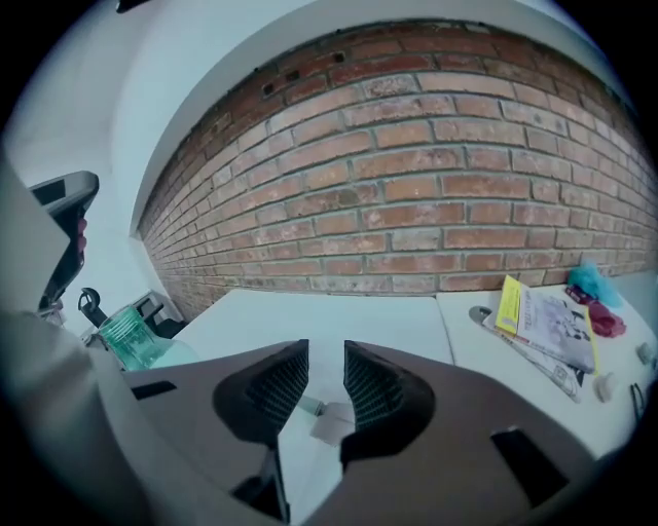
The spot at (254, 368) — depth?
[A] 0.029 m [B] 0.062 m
[B]
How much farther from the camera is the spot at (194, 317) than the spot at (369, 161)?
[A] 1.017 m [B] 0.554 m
[A]
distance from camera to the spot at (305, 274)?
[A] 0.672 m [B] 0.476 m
[B]
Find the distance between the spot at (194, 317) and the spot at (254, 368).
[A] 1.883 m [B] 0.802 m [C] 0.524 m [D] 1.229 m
[A]
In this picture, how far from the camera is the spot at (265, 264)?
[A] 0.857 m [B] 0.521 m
[B]
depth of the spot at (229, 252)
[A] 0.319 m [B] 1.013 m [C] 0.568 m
[C]
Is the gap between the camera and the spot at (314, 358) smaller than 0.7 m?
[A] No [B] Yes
[B]
